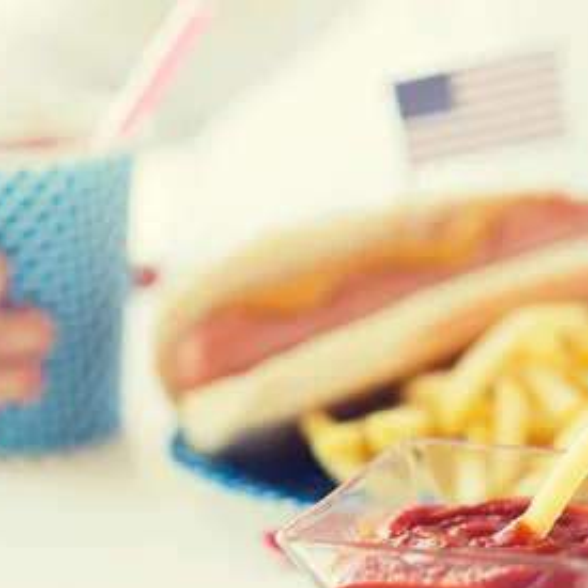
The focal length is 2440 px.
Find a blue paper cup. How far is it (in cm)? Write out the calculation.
Position in the image: (43, 272)
Edges: (9, 146), (90, 445)
Size in pixels = √((90 − 9)² + (445 − 146)²) = 310 px
Actual size ≈ 9.3 cm
Depth = focal length × actual size ÷ size in pixels = 2440 × 9.3 ÷ 310 = 73.2 cm
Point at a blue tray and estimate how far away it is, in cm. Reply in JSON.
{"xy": [317, 484], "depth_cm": 69.6}
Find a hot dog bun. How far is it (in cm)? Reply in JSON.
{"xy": [379, 328], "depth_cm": 73.2}
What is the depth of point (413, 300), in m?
0.74
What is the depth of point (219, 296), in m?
0.74
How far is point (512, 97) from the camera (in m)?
0.86
